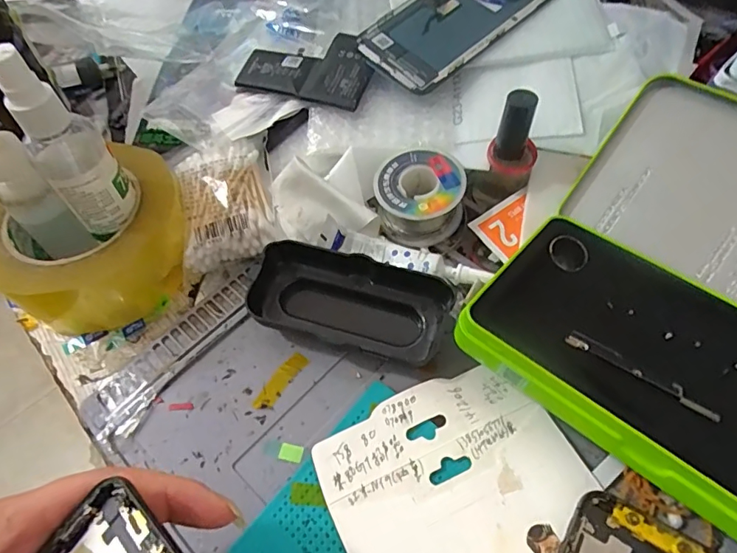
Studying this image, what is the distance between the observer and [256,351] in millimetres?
275

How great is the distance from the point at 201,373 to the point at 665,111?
11.88 inches

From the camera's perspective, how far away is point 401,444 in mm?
237

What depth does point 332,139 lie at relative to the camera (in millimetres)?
322

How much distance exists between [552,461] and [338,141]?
0.225 m

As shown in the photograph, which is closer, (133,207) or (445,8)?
(133,207)

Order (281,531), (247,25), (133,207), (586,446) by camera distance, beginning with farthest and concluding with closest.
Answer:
1. (247,25)
2. (133,207)
3. (586,446)
4. (281,531)

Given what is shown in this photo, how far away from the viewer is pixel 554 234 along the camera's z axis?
0.273m

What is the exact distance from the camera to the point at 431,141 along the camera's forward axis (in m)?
0.314

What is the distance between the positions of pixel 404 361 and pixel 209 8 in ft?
1.097

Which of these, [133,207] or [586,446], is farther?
[133,207]

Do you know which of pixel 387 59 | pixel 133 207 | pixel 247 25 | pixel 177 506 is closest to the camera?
pixel 177 506

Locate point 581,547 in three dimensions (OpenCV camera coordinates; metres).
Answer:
(0.093, 0.119, 0.210)

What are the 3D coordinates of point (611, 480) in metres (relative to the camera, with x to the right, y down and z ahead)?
(0.116, 0.098, 0.232)

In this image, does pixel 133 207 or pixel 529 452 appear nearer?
pixel 529 452

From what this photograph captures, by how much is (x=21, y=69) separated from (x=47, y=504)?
181mm

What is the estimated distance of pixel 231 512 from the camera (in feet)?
0.590

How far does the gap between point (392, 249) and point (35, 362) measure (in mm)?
1179

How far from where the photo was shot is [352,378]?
0.267 metres

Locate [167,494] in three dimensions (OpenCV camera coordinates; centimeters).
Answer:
(-7.6, 8.2, 17.7)

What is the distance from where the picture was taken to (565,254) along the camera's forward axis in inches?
10.56

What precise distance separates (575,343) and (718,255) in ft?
0.344

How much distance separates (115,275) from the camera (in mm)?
275
